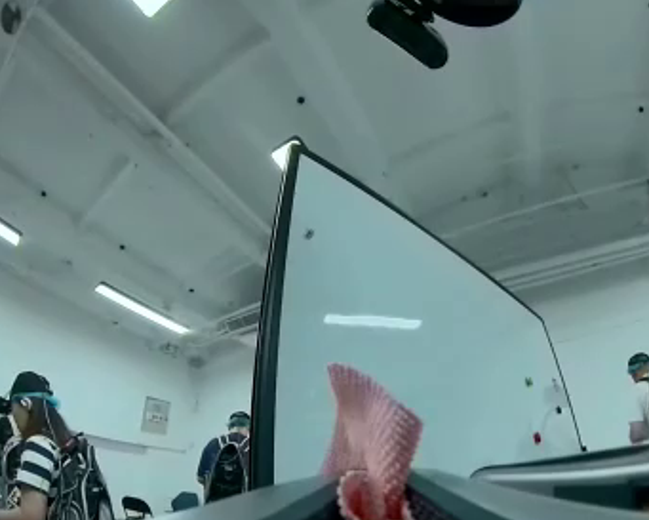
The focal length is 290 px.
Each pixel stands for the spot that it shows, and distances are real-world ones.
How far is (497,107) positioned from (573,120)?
883mm

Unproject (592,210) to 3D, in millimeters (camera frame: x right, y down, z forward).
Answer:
(2958, -724, 2477)

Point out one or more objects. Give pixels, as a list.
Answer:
- cloth (375, 505)

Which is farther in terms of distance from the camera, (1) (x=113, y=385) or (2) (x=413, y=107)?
(1) (x=113, y=385)

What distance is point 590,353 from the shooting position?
6.238ft

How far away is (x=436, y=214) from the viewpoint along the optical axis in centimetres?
332.1

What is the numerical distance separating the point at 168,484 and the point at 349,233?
211.19 inches

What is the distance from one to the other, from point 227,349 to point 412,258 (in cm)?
522.0

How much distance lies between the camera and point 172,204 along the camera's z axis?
120.78 inches

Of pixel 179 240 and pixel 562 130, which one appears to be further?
pixel 179 240

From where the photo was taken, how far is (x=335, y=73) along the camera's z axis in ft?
7.53

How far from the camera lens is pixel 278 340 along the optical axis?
0.960ft

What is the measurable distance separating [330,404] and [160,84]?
9.494ft

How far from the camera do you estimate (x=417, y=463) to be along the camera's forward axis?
0.28 metres

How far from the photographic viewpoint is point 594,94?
2026 mm

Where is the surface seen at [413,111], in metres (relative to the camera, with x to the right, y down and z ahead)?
(0.780, -1.403, 2.528)

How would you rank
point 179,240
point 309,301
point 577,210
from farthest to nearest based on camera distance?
point 179,240
point 577,210
point 309,301

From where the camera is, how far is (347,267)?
424 millimetres
